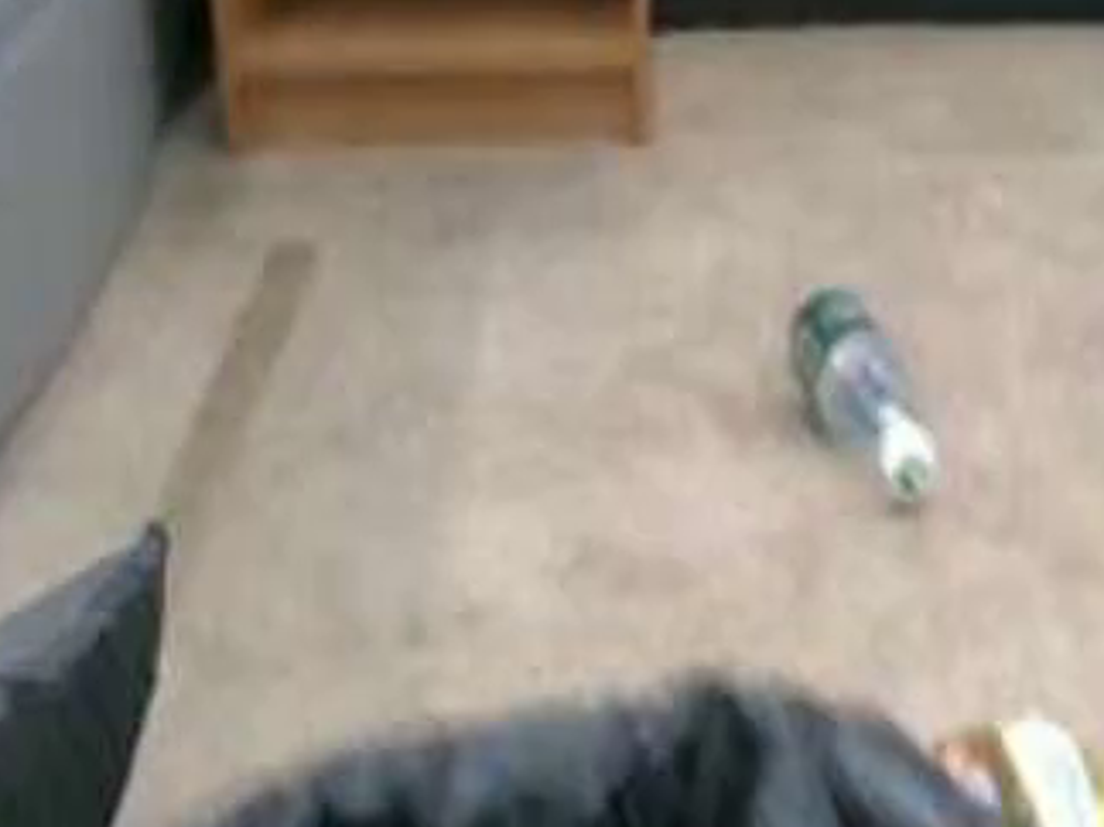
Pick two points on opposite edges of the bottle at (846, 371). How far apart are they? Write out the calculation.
Physical size ≈ 14.9 cm
Edge pixels: (813, 292), (902, 503)
Apparent size = √((902 - 813)² + (503 - 292)²) = 229 px
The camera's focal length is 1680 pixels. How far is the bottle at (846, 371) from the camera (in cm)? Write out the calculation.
Depth = focal length × physical size / apparent size = 1680 × 14.9 / 229 = 109.3 cm
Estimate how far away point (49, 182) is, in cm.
120.9
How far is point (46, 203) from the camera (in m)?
1.209
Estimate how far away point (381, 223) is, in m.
1.445
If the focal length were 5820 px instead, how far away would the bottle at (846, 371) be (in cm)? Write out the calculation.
Depth = focal length × physical size / apparent size = 5820 × 14.9 / 229 = 378.7 cm
